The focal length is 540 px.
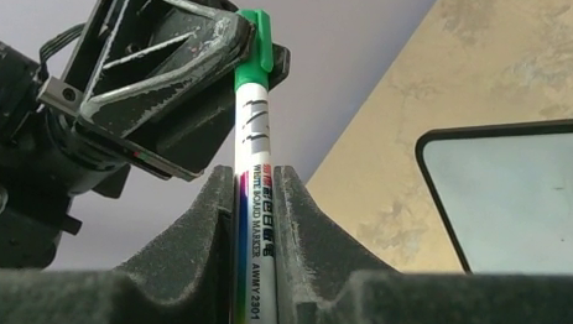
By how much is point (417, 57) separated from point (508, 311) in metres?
0.698

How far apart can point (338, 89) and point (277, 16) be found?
0.138 meters

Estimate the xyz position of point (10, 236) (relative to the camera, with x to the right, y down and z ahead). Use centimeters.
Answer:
(-16.4, 4.4, 31.4)

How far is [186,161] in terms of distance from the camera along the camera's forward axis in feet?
0.752

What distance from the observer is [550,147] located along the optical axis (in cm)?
26.1

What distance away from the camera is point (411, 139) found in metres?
0.638

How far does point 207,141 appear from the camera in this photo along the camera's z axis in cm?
22.3

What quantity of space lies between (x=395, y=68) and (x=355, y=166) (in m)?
0.147

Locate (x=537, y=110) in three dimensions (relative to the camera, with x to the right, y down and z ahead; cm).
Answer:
(23.6, -4.9, 51.4)

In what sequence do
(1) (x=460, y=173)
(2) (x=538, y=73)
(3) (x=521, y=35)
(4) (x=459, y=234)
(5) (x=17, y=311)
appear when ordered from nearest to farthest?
(5) (x=17, y=311) → (1) (x=460, y=173) → (4) (x=459, y=234) → (2) (x=538, y=73) → (3) (x=521, y=35)

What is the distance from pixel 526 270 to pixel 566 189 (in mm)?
69

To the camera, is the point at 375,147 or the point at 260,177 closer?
the point at 260,177

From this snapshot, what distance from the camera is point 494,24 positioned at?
0.613 metres

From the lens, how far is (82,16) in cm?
61.0

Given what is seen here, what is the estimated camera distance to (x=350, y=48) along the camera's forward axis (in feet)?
2.431

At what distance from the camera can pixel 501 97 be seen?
1.821 feet

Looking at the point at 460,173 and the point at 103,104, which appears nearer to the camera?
the point at 103,104

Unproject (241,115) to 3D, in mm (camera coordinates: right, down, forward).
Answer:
(-13, -14, 159)

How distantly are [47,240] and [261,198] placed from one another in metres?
0.248

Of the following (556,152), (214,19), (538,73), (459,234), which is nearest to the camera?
(214,19)

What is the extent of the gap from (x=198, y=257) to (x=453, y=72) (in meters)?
0.599

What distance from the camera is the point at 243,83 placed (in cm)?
16.9

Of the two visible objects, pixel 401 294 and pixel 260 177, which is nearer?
pixel 401 294
